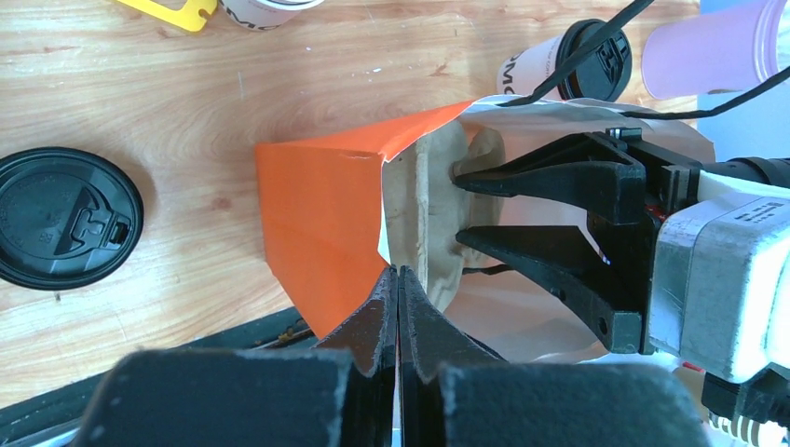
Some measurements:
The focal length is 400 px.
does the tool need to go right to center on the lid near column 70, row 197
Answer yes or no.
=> no
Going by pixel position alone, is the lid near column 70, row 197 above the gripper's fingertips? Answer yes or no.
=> yes
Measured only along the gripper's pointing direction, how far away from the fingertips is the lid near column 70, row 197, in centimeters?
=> 10.4
